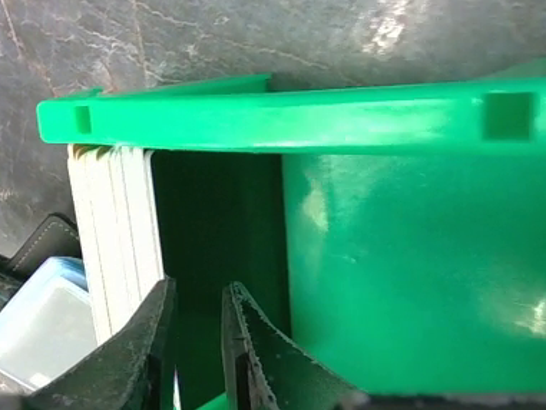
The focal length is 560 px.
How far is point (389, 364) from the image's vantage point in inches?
7.41

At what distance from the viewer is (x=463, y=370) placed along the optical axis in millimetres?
176

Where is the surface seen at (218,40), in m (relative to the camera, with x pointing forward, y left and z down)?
(0.196, 0.019, -0.057)

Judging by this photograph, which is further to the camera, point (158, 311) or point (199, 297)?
point (199, 297)

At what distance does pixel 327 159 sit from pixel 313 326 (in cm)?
6.1

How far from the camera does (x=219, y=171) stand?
0.165 meters

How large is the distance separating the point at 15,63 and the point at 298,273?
6.69 inches

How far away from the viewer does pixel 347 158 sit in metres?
0.176

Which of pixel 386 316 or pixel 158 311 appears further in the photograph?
pixel 386 316

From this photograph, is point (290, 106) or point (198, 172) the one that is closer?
point (290, 106)

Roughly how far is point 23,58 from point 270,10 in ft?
0.437

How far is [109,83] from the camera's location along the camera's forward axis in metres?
0.227

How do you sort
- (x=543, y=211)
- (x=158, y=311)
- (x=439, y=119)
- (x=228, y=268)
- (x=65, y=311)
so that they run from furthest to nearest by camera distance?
1. (x=65, y=311)
2. (x=228, y=268)
3. (x=543, y=211)
4. (x=158, y=311)
5. (x=439, y=119)

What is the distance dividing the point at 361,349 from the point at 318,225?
0.044 meters

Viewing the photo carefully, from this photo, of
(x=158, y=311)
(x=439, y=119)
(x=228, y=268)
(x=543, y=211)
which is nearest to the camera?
(x=439, y=119)

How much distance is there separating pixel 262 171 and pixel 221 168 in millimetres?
20

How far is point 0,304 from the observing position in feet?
0.781

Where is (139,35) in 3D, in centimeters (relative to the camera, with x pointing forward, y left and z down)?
(21.3, 5.1, -6.5)

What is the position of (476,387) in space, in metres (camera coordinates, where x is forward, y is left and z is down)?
(0.175, -0.061, 0.055)

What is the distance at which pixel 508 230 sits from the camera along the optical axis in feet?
0.519

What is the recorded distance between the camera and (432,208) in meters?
0.168

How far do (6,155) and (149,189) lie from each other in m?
0.169

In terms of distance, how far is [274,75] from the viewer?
0.188 meters
